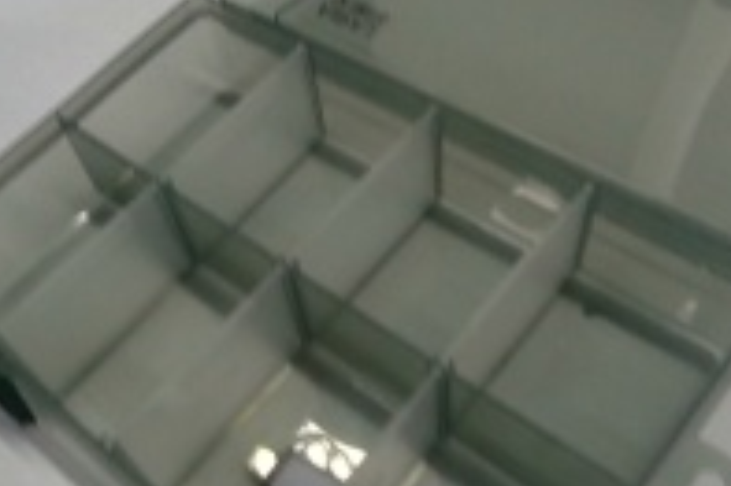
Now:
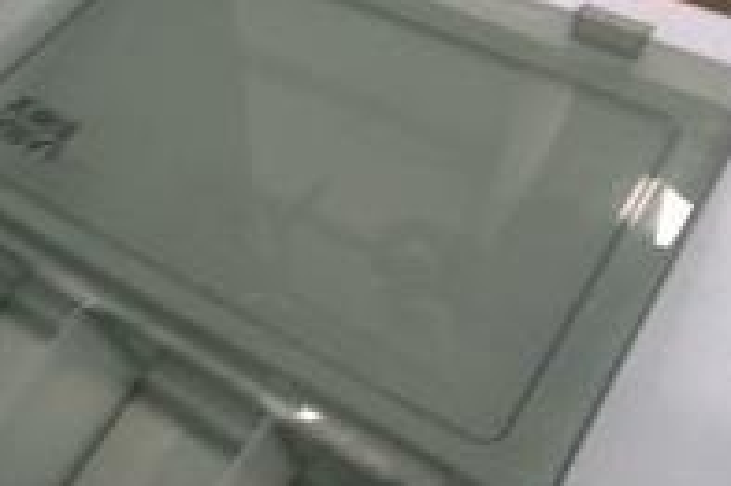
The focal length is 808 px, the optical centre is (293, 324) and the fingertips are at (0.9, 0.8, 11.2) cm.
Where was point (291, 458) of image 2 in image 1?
[574, 252]
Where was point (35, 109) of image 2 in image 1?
[353, 3]
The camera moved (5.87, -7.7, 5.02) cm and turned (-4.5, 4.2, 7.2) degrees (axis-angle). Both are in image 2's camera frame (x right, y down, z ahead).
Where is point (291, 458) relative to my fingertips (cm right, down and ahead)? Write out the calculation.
In image 1: (574, 252)
Lens distortion: small
Corrected for the turn = (574, 252) rotated by (4.5, -4.2, -7.2) degrees = (497, 159)
Shift in y = 159 - 458 = -299 px
Pixels from centre = 159 - 324 = -165 px
Depth = (focal length * move down - pixels from centre * move ahead) / shift = (808 * (-7.7) - (-165) * 5.02) / (-299) = (-6221.6 - (-828.3)) / (-299) = -5393.3 / (-299) = 18.0 cm
Right of the camera = (x - centre x) * depth / focal length = (291 - 293) * 18.0 / 808 = 0.0 cm
Down from the camera = (y - centre y) * depth / focal length = (458 - 324) * 18.0 / 808 = 3.0 cm
Offset = (right, down, depth) - fingertips = (0.0, 3.0, 18.0) - (0.9, 0.8, 11.2) = (-0.9, 2.2, 6.8) cm
Between the fingers? no
